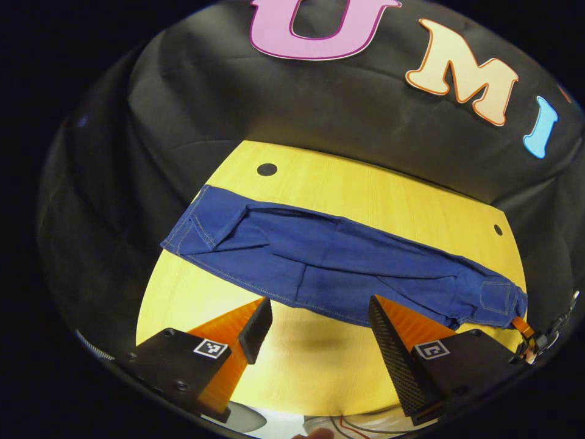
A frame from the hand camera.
please estimate depth for the yellow wooden table @ column 359, row 189
No need to be exact. It's about 0.49 meters away.
please estimate depth for the tabletop @ column 267, row 169
No need to be exact. It's about 0.53 meters away.
please estimate depth for the point at column 337, row 119
No need to be exact. It's about 0.44 meters away.
please estimate depth for the point at column 456, row 122
No need to be exact. It's about 0.29 meters away.
please estimate depth for the point at column 187, row 235
No need to be exact. It's about 0.40 meters away.
